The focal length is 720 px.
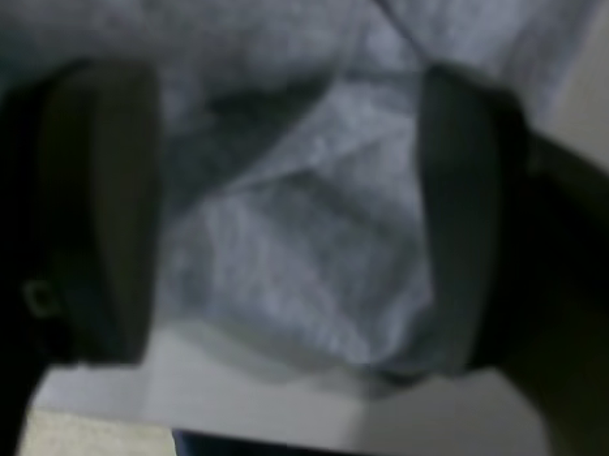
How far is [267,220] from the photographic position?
0.623 feet

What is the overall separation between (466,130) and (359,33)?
85 mm

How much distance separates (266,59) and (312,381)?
0.102 m

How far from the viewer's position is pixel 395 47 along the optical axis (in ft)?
0.585

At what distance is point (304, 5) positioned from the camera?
160 millimetres

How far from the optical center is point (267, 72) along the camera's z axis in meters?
0.165

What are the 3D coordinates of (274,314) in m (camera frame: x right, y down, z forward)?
(-0.009, 0.024, 0.203)

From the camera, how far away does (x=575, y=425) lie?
0.080 m

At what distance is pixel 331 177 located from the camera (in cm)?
19.2

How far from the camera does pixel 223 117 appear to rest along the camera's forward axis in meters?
0.167

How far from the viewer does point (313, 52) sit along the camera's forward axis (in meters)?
0.167

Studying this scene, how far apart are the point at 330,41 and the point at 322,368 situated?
10.1 cm

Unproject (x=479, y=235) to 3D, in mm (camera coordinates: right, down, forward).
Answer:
(22, 1, 91)

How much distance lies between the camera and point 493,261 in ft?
0.288

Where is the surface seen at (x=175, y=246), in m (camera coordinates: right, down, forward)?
(-0.032, 0.004, 0.179)
